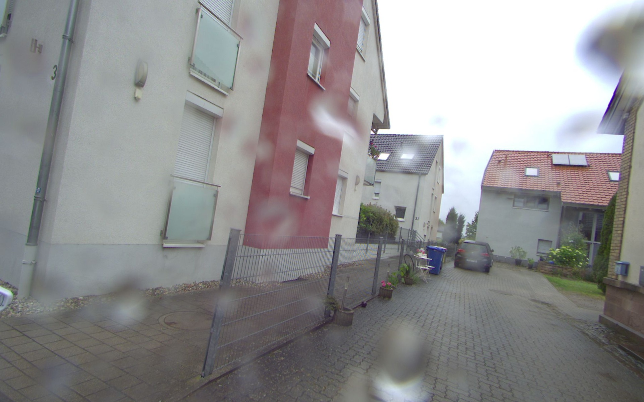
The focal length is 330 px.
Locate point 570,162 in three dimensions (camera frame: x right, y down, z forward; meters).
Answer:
(20.45, -3.78, 27.39)

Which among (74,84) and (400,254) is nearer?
(74,84)

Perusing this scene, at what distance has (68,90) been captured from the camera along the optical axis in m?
4.26

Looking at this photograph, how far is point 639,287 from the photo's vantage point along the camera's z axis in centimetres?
706

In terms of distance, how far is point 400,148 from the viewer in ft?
94.7

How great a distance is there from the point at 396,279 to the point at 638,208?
19.0ft

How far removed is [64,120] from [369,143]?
10783mm

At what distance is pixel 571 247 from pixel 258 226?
21.8m

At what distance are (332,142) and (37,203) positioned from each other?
6.79 meters

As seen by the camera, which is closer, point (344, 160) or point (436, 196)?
point (344, 160)

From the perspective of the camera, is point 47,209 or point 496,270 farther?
point 496,270

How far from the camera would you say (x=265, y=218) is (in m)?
7.15

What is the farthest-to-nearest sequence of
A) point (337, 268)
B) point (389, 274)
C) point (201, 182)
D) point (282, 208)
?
point (337, 268) > point (389, 274) > point (282, 208) > point (201, 182)

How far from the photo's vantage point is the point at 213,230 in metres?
6.43

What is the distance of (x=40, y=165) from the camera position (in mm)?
4431

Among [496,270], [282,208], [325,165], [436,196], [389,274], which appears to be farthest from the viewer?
[436,196]

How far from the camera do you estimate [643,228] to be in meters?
7.36

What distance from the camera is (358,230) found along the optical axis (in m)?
14.2

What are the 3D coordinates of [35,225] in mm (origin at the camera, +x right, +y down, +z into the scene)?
(-3604, 185, 4135)

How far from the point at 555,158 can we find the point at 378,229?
857 inches

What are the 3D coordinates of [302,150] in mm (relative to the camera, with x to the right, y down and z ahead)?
(-520, -1412, 8224)

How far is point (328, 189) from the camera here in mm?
9630

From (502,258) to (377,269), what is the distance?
76.0 ft
